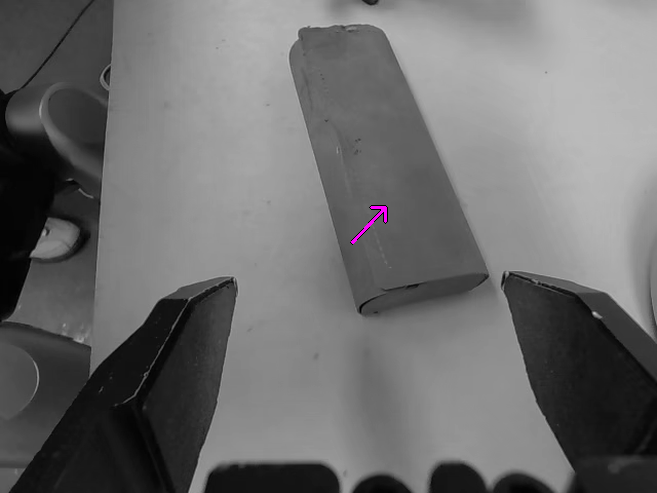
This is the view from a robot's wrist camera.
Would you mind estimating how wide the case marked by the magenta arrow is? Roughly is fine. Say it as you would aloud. six centimetres
